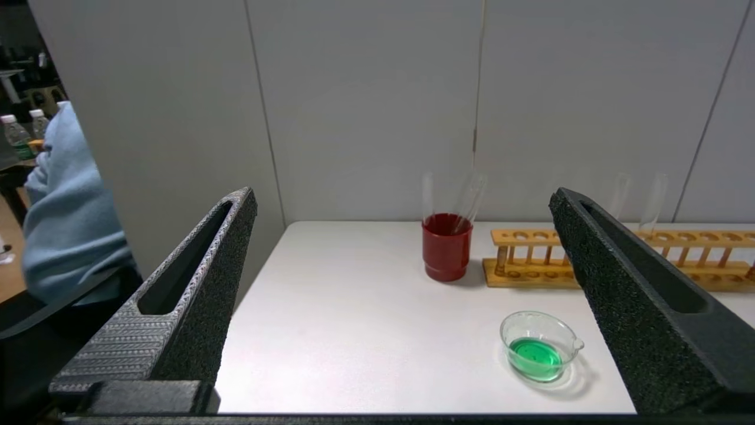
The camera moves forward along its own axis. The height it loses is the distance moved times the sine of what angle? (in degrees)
roughly 28 degrees

